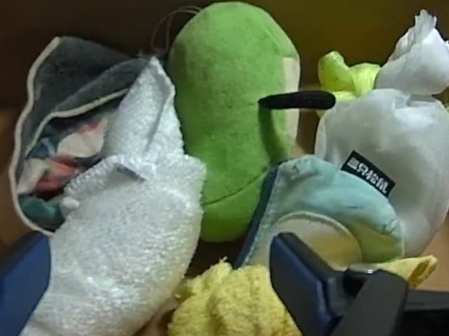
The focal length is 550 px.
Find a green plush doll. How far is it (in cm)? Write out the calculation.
Location: (232, 55)
Endpoints: (220, 3), (259, 196)
Apparent size = sqrt((259 - 220)**2 + (196 - 3)**2) = 197 px
True size ~ 10.6 cm
Depth = focal length * true size / apparent size = 550 * 10.6 / 197 = 29.6 cm
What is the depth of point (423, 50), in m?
0.267
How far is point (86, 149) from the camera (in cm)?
31.9
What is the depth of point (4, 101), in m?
0.355
